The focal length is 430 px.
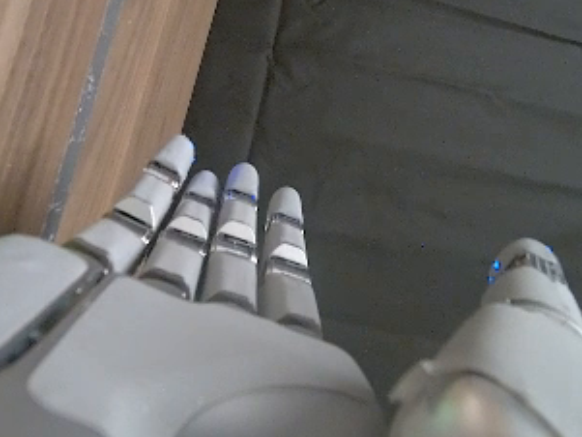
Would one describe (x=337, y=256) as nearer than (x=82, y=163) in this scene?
No

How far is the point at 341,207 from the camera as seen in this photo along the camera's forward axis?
0.531 metres

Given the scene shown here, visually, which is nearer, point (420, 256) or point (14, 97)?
point (14, 97)

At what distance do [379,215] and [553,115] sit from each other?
0.256 m

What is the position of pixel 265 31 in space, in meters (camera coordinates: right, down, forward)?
(-0.032, -0.212, 0.518)

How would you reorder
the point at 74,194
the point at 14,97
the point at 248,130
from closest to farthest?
the point at 14,97 < the point at 74,194 < the point at 248,130

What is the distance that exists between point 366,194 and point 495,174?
0.167 meters

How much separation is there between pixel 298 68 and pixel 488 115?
0.805 feet

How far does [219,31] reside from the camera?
51.1cm

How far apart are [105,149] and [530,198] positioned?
0.511 metres

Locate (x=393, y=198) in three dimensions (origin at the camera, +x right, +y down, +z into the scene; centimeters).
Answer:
(12.5, -2.4, 53.9)

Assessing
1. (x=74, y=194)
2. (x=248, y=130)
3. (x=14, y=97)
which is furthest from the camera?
(x=248, y=130)

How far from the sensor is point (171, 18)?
34.3cm

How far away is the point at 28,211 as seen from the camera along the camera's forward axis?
7.87 inches

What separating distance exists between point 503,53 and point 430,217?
0.708 feet

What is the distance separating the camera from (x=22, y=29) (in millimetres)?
161

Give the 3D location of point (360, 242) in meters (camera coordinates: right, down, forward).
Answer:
(0.084, 0.027, 0.534)

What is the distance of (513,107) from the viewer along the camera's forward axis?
557mm

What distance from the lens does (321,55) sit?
20.73 inches

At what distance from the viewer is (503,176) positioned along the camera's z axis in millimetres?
556

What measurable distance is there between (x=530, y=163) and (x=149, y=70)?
0.476 meters

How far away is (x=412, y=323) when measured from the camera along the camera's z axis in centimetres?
54.3

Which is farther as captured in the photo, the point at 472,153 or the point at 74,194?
the point at 472,153
